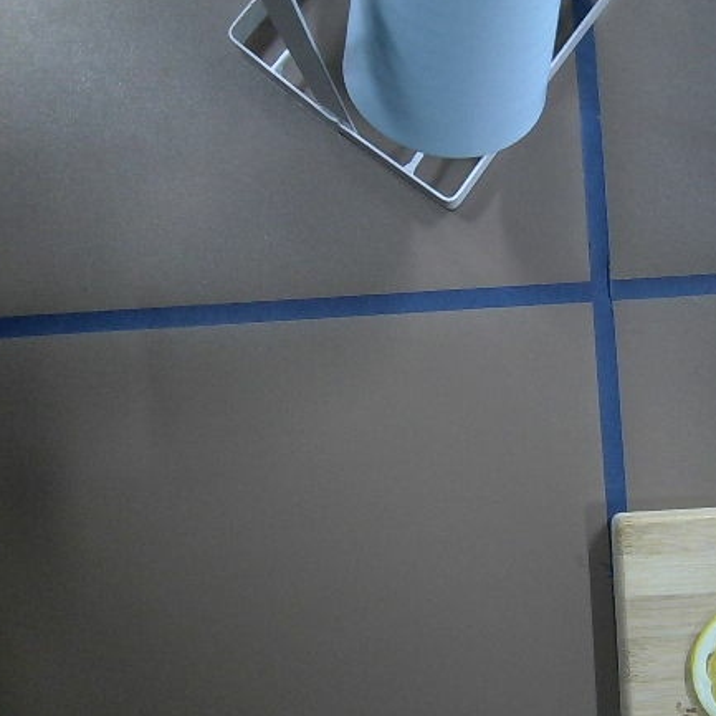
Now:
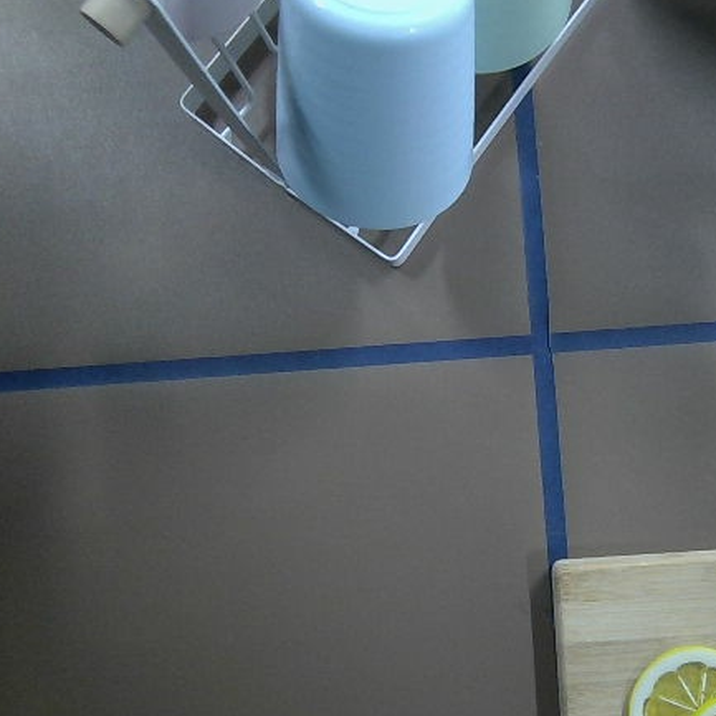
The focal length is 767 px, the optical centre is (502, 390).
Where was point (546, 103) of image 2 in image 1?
[608, 39]
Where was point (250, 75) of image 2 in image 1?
[299, 6]
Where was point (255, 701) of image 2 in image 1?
[306, 655]
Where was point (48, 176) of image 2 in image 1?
[89, 110]
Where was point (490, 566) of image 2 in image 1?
[547, 518]
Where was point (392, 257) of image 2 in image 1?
[449, 197]
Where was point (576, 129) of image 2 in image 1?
[638, 68]
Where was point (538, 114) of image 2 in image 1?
[600, 51]
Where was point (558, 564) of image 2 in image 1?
[619, 517]
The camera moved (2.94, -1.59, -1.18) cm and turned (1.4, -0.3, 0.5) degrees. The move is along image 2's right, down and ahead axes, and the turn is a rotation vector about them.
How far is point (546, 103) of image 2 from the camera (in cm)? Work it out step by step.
Match in image 1: (608, 39)
Lens distortion: small
Corrected for the turn = (608, 39) rotated by (-1.4, 0.3, -0.5) degrees = (608, 60)
Shift in x = 608 - 546 = 62 px
Pixels from centre = 608 - 502 = 106 px
Depth = (focal length × move right - pixels from centre × move ahead) / shift = (767 × 2.94 - 106 × (-1.18)) / 62 = (2254.98 - (-125.08)) / 62 = 2380.06 / 62 = 38.4 cm
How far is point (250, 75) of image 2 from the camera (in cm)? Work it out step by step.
Match in image 1: (299, 6)
Lens distortion: small
Corrected for the turn = (299, 6) rotated by (-1.4, 0.3, -0.5) degrees = (302, 31)
Shift in x = 302 - 250 = 52 px
Pixels from centre = 302 - 502 = -200 px
Depth = (focal length × move right - pixels from centre × move ahead) / shift = (767 × 2.94 - (-200) × (-1.18)) / 52 = (2254.98 - 236) / 52 = 2018.98 / 52 = 38.8 cm
